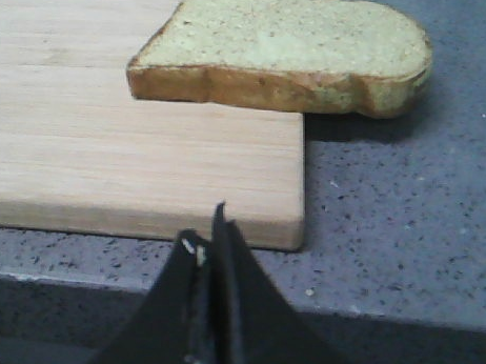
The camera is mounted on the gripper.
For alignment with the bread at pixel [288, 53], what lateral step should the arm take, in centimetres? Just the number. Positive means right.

4

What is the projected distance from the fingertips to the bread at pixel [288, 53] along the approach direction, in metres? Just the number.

0.15

